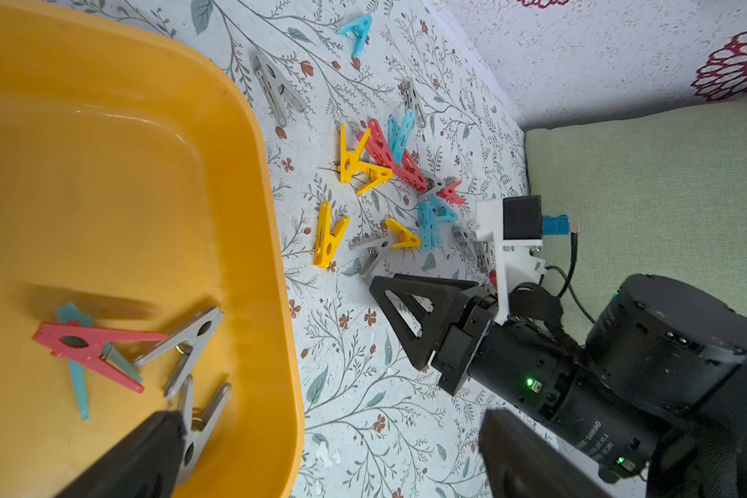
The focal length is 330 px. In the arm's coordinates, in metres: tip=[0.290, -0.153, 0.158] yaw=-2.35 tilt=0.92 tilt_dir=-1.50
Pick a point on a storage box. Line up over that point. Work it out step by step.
Storage box: pixel (47, 180)
Where the gripper would land: (188, 362)
Error right in the picture ≈ -0.075 m
Error up in the picture ≈ 0.092 m
Picture right, in the arm's axes = (cos(yaw), sin(yaw)) = (cos(-2.35), sin(-2.35)) = (-0.703, -0.711)
Picture up, in the arm's axes = (-sin(yaw), cos(yaw)) = (0.711, -0.703)
Move = error right * picture right + error up * picture up = -0.075 * (-0.703, -0.711) + 0.092 * (0.711, -0.703) = (0.118, -0.011) m
Goal = tip + move = (0.290, -0.153) + (0.118, -0.011) = (0.408, -0.164) m
Length of the move = sqrt(0.118^2 + (-0.011)^2) = 0.119 m
Already lined up (within 0.02 m)? 0.119 >= 0.02, so no
